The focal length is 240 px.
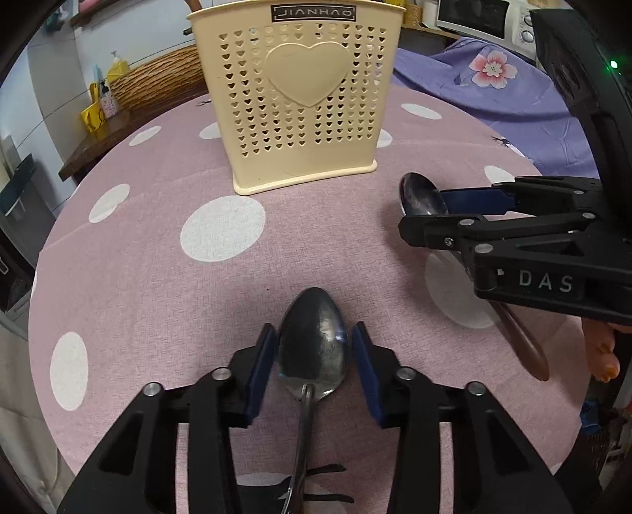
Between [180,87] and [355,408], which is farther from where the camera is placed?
[180,87]

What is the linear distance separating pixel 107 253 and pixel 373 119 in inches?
10.40

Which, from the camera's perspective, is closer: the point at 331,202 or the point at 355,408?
the point at 355,408

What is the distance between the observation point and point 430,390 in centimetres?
6.6

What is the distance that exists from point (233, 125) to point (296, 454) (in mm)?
201

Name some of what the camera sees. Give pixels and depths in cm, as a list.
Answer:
- pink dotted cloth (158,277): 15.0 cm
- cream perforated holder (300,99): 13.7 cm

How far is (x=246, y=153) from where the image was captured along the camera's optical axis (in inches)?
6.56

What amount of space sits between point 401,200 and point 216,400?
0.137 metres

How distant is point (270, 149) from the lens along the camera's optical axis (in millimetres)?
169

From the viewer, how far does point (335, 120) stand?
16.1 centimetres

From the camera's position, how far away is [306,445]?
0.306ft

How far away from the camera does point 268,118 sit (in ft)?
0.480

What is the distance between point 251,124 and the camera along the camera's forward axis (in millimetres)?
146

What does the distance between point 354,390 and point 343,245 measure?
3.64 inches

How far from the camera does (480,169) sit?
22.8cm

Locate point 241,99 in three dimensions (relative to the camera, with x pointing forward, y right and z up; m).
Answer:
(0.126, -0.049, 0.109)

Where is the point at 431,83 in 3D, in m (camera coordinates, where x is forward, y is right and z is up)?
(0.497, 0.339, 0.531)

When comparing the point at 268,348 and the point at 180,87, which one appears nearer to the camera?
the point at 268,348
